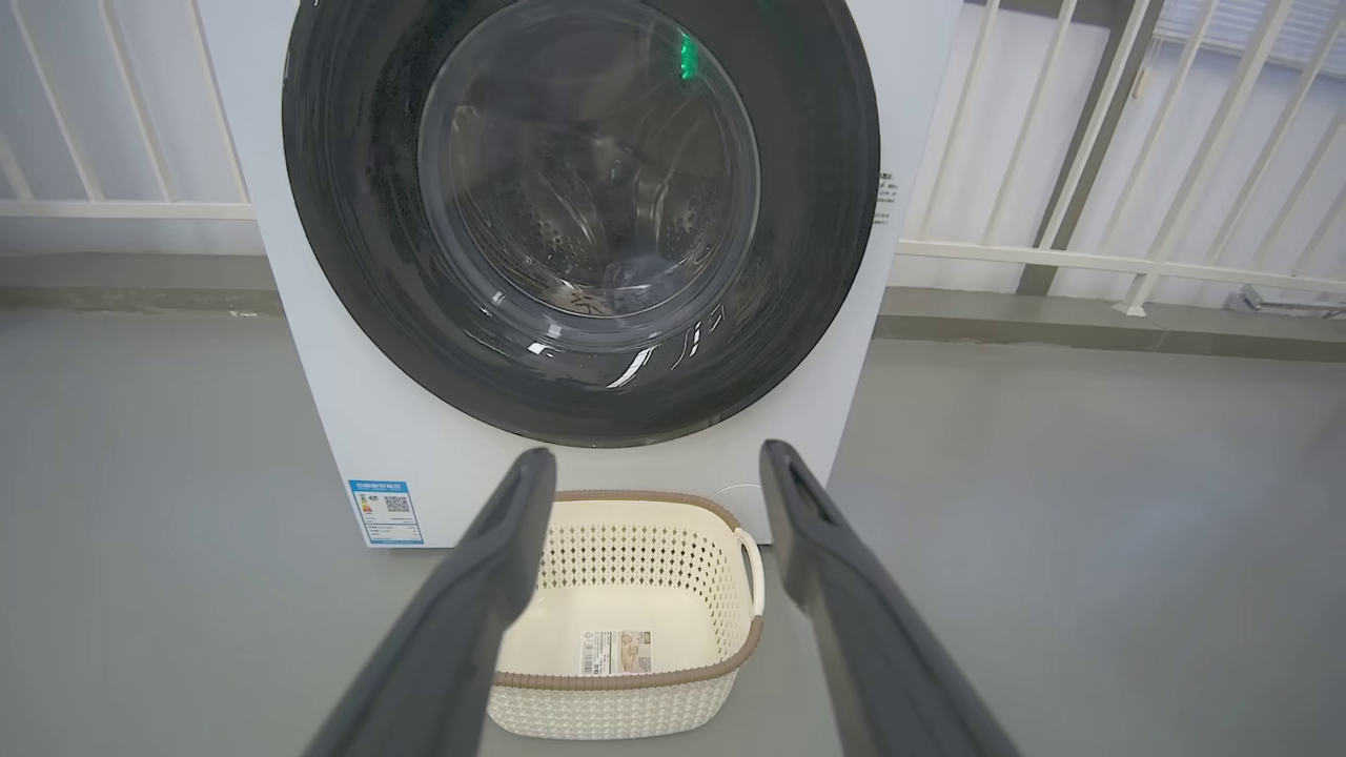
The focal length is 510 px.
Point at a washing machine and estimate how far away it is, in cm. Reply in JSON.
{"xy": [582, 185], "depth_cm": 46.2}
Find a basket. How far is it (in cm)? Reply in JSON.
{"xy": [643, 574], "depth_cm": 60.1}
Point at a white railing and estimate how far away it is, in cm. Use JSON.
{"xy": [1151, 264], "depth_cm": 137.3}
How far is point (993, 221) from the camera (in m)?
1.31
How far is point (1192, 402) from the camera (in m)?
1.11
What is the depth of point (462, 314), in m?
0.47
